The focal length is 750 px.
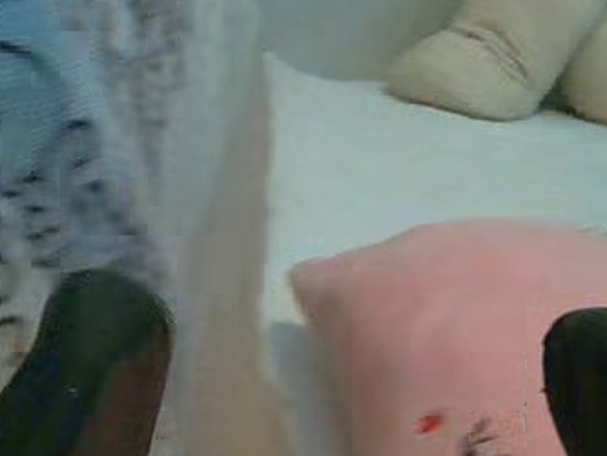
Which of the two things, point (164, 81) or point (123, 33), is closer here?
point (123, 33)

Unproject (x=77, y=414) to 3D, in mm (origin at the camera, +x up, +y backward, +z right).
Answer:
(-18, -70, -22)

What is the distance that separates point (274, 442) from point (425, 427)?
0.146 m

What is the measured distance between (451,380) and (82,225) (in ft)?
0.513

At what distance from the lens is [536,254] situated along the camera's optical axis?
1.117 feet

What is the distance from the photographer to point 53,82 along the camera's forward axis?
0.456 ft

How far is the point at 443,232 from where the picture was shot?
1.216 feet

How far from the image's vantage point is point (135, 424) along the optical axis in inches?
3.38

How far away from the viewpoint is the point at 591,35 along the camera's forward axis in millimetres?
1156

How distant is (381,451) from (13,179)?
18.0 cm

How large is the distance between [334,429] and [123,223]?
0.839 ft

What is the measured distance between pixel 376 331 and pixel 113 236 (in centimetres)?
16.6

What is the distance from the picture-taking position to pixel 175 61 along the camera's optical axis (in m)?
0.359

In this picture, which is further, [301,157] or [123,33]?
[301,157]

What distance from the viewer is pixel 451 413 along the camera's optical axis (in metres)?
0.249

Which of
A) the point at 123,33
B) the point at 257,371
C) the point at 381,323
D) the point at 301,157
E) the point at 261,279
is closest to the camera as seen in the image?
the point at 123,33

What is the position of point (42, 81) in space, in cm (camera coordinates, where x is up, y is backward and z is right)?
(2.6, -13.5, -4.7)

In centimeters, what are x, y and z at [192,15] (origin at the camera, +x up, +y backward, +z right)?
(11.9, -42.6, -6.3)

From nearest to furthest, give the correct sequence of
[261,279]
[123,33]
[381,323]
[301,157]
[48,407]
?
[48,407], [123,33], [381,323], [261,279], [301,157]

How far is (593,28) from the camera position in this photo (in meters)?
1.153

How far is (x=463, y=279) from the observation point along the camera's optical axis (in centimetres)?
31.9

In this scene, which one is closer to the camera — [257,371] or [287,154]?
[257,371]

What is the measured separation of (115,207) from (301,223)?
48.8 centimetres
